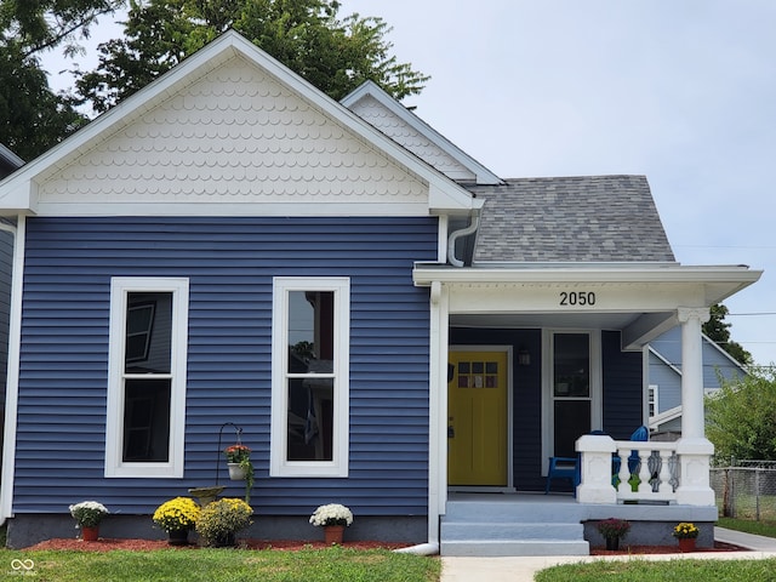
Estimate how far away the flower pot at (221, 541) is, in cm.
1118.8
